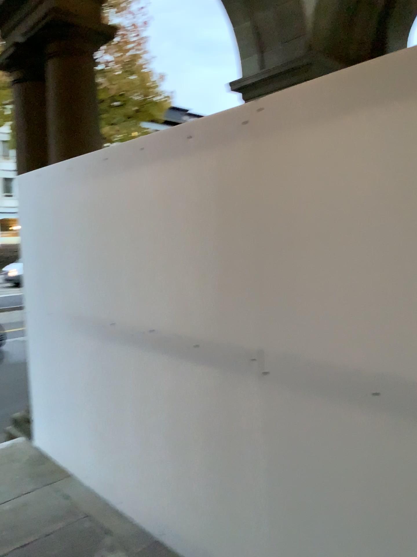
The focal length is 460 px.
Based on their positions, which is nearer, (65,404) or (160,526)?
(160,526)

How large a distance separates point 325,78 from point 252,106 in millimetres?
353

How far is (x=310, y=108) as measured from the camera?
5.31 feet

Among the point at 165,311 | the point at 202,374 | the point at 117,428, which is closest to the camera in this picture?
the point at 202,374

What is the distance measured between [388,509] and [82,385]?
218 centimetres

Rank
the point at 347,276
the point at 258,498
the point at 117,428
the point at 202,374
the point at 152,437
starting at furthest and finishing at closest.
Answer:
1. the point at 117,428
2. the point at 152,437
3. the point at 202,374
4. the point at 258,498
5. the point at 347,276

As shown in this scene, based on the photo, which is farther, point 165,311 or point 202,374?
point 165,311

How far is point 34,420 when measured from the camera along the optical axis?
3873mm

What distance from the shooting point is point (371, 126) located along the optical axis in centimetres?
145

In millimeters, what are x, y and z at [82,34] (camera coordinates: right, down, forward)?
(-886, -1680, 3264)

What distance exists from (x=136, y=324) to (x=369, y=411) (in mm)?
1399

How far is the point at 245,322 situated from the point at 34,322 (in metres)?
2.34

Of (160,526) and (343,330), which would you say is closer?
(343,330)

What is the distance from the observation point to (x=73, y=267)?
10.1ft

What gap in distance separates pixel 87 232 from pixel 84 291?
39 centimetres

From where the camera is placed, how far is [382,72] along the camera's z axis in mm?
1412

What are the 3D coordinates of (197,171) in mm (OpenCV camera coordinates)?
(-45, -455, 2092)

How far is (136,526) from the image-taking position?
257 centimetres

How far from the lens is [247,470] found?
78.0 inches

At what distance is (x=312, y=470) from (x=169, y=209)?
4.32ft

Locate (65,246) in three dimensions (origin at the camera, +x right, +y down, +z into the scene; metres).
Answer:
(-0.97, -0.18, 3.15)

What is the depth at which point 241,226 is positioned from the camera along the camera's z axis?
1.91 metres

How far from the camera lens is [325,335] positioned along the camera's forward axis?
5.39 feet
